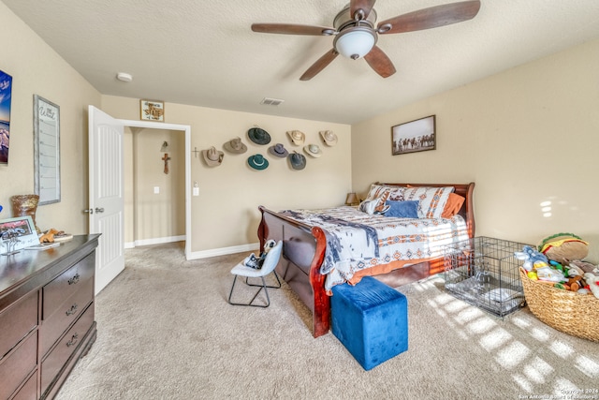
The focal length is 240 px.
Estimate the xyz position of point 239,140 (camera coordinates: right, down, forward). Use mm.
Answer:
(-978, -956, 3842)

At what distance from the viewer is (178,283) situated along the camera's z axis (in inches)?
112

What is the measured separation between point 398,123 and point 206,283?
3.70 metres

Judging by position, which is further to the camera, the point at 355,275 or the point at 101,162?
the point at 101,162

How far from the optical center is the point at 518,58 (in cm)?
235

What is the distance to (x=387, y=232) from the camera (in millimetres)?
2314

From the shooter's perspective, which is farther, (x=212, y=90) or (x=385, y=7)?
(x=212, y=90)

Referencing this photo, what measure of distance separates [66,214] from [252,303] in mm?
2057

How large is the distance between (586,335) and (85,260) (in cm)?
363

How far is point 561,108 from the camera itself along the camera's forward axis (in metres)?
2.24

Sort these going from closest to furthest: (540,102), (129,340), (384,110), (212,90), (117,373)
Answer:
(117,373), (129,340), (540,102), (212,90), (384,110)

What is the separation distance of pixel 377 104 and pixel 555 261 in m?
2.79

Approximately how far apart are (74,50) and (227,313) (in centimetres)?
276

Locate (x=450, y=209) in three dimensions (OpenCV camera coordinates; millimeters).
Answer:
(1827, 113, 2865)

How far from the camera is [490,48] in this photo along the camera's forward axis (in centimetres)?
216

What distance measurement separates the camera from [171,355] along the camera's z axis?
166cm

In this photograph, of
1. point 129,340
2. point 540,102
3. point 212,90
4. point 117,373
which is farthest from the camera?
point 212,90

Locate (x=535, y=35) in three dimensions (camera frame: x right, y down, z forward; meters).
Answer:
(1.97, -1.37, 1.97)

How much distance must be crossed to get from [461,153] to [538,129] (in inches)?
29.4

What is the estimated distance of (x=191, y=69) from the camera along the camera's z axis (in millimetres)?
2523

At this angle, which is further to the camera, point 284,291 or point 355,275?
point 284,291

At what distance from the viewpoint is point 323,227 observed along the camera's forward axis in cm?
226

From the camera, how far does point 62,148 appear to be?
89.7 inches
